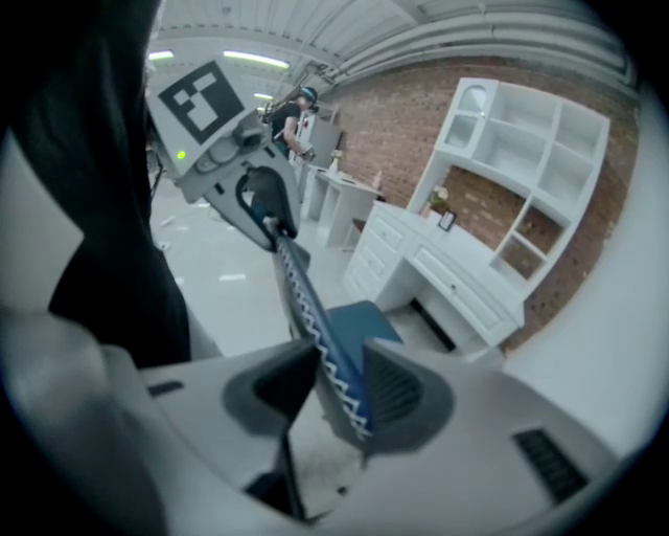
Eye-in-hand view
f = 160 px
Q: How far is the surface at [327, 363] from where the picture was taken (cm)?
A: 10.2 cm.
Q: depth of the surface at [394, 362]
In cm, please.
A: 7.6 cm.
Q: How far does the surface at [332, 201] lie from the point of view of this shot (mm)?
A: 1711 mm.
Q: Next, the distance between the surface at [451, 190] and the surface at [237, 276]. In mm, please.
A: 1831 mm.
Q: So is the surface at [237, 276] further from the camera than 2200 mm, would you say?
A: No.
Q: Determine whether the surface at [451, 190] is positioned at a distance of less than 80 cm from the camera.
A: No.
